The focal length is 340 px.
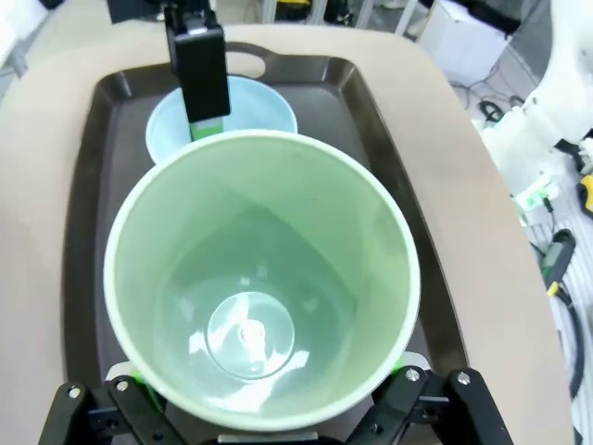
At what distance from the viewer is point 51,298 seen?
8.71 inches

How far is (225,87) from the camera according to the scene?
0.187 metres

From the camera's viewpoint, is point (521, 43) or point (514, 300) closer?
point (514, 300)

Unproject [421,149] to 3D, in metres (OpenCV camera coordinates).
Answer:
(0.144, -0.087, 0.342)

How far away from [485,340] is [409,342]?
8.4 cm

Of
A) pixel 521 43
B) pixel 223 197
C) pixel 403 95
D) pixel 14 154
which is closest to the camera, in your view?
pixel 223 197

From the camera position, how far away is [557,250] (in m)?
0.446

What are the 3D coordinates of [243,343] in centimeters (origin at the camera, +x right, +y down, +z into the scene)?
(-2.5, 6.1, 17.2)

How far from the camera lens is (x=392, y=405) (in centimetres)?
8.3

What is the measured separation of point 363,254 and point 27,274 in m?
0.273

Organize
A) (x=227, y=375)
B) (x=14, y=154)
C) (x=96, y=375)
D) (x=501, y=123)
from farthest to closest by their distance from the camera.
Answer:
(x=501, y=123)
(x=14, y=154)
(x=96, y=375)
(x=227, y=375)

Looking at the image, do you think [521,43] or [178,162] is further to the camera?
[521,43]

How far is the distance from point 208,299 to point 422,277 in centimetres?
17.7

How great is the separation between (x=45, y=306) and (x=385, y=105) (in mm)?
401

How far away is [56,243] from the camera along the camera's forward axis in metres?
0.241

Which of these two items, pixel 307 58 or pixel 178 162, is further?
pixel 307 58

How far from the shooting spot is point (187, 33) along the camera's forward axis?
0.160 metres

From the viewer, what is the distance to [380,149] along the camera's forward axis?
12.06 inches

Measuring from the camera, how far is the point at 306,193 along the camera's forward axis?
0.126 meters

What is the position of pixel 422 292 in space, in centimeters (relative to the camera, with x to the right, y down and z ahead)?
(10.8, 5.1, 25.8)

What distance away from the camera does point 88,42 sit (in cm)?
165.0

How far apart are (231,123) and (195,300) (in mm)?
168

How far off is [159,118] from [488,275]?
1.067ft
